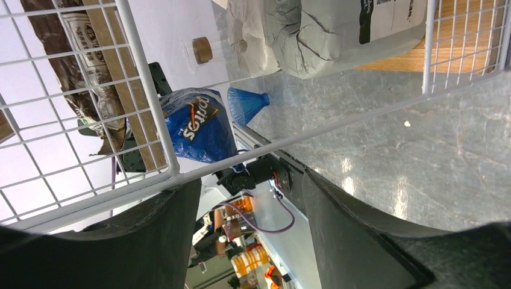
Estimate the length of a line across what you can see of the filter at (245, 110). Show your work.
Physical span ~ 7.6 cm
Endpoints: (243, 125), (249, 92)
Apparent span = sqrt((249 - 243)**2 + (125 - 92)**2) = 34 px
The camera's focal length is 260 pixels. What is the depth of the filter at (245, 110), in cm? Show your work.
Depth = focal length * physical span / apparent span = 260 * 7.6 / 34 = 58.1 cm
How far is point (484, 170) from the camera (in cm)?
22.6
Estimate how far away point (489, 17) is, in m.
0.18
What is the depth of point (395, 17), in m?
0.18
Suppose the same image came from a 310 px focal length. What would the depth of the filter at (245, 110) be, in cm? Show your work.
Depth = focal length * physical span / apparent span = 310 * 7.6 / 34 = 69.3 cm
